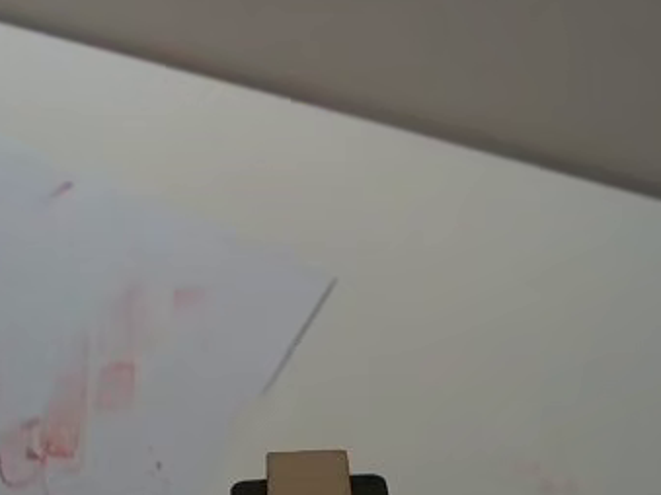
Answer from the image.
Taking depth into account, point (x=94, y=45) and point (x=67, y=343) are 210 mm apart.
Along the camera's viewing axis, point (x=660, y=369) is 306 mm out.
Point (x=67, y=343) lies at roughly 286 mm from the camera.
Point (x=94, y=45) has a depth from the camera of 431 mm.
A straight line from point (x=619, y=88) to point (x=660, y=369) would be 133 mm long.
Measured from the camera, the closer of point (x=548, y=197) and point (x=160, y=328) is point (x=160, y=328).
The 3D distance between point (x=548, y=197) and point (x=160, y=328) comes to 190 mm.
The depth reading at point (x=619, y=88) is 361 mm.
